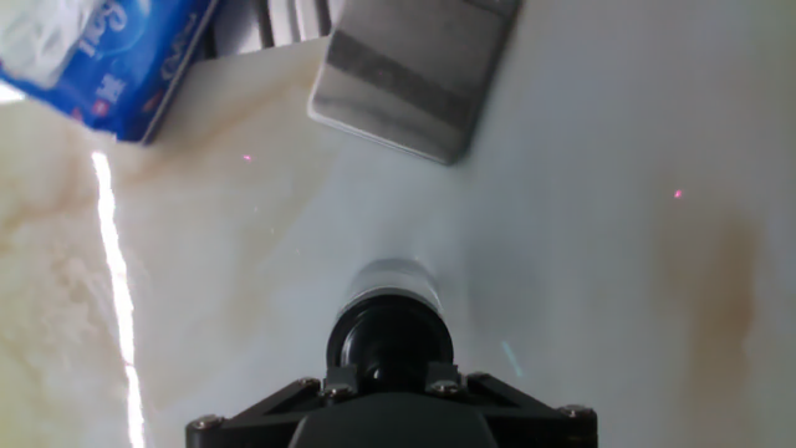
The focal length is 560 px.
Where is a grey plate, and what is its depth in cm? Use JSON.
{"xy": [402, 85], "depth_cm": 36.7}
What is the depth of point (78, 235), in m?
0.394
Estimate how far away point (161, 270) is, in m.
0.395
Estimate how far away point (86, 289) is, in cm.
39.7
